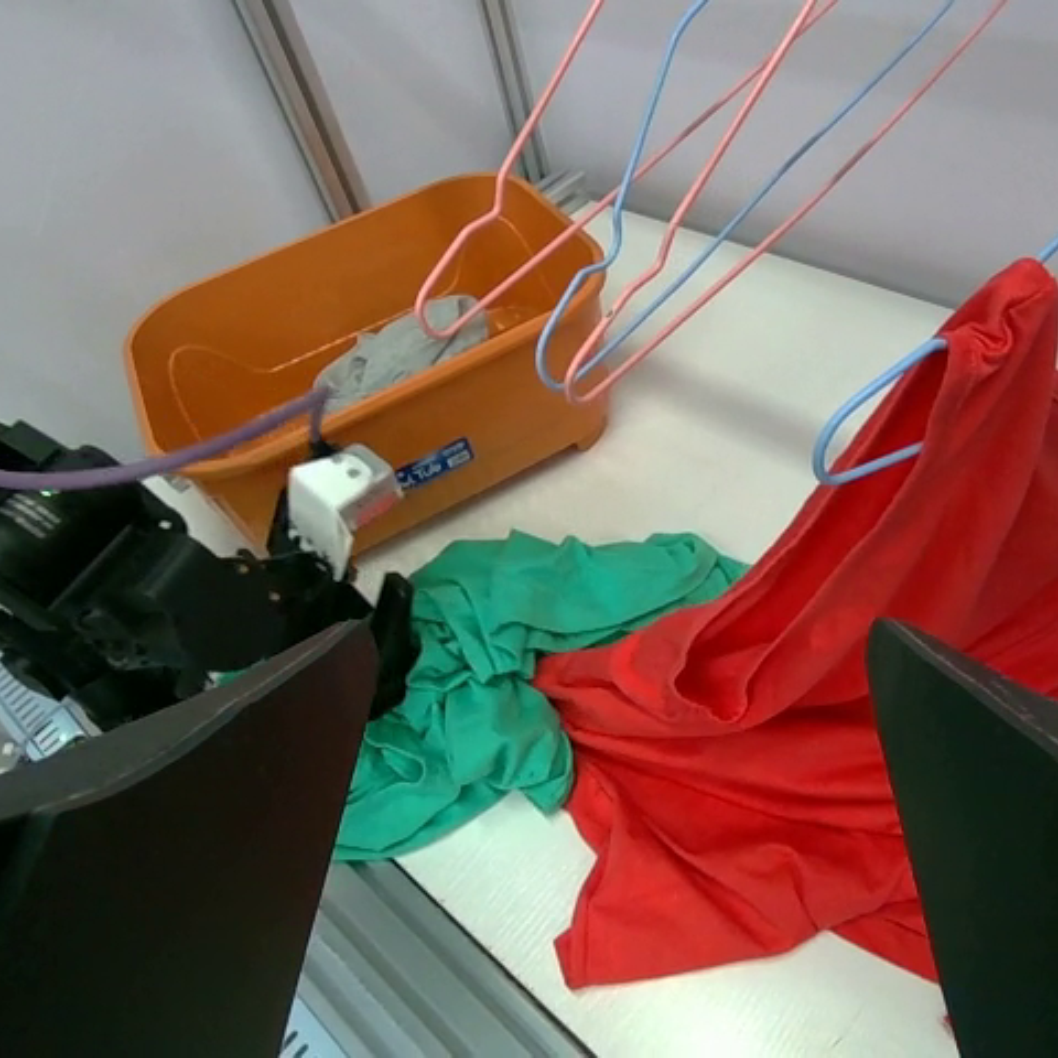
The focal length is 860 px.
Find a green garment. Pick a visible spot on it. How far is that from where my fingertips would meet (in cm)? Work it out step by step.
Where the fingertips would meet: pixel (615, 641), depth ≈ 14.9 cm
Green garment: pixel (472, 737), depth ≈ 58.0 cm
Ahead = object depth - fingertip depth = 58.0 - 14.9 = 43.1 cm
Right of the fingertips ≈ -10.1 cm
Down from the fingertips ≈ 11.6 cm
Distance = √(ahead² + right² + down²) = √(43.1² + (-10.1)² + 11.6²) = 45.8 cm
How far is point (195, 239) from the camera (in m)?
0.859
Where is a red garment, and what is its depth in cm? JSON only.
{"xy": [765, 858], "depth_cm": 50.9}
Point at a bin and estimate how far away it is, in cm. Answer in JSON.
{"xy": [232, 347], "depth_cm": 81.2}
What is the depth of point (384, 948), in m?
0.535
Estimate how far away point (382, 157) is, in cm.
98.4
